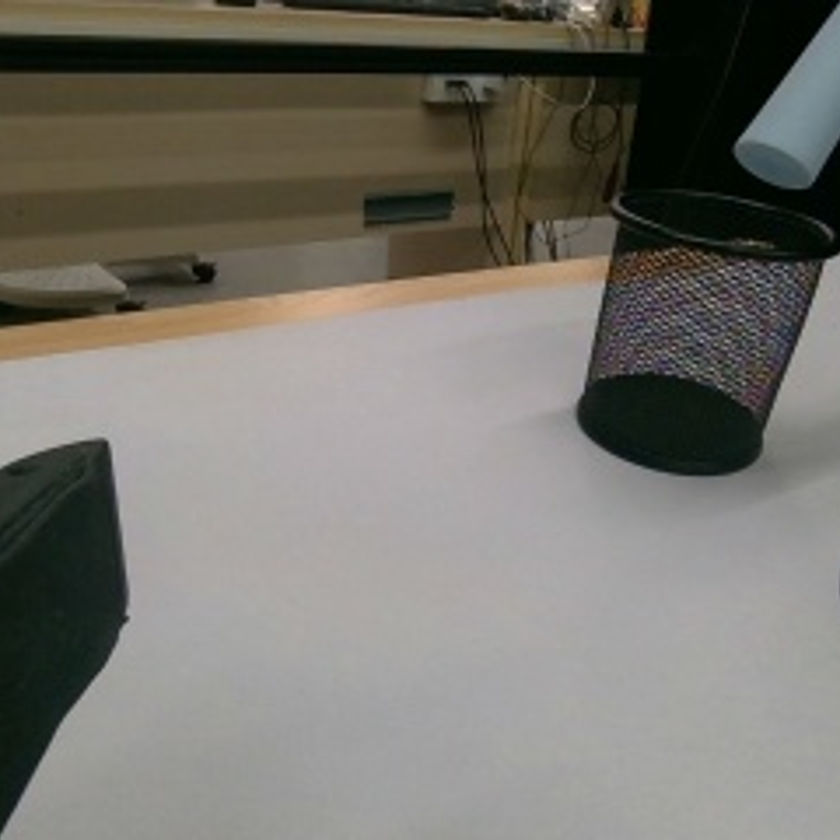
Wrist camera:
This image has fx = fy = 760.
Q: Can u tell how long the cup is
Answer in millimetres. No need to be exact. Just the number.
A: 121
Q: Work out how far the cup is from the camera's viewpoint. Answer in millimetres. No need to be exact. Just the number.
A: 273
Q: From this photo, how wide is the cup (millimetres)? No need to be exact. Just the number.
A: 76
